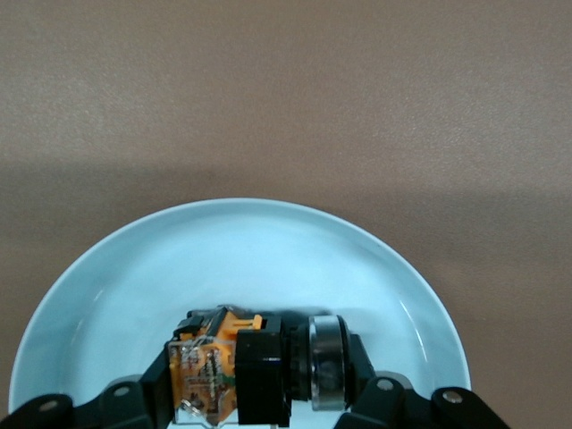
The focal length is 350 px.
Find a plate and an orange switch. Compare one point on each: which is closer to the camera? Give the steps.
Plate: at (107, 295), depth ≈ 14.8 cm
Orange switch: at (258, 367), depth ≈ 12.2 cm
Compare the depths: 12.2 < 14.8
Closer to the camera: orange switch
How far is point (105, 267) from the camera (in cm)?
14.0
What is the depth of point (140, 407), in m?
0.100
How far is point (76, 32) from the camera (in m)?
0.137
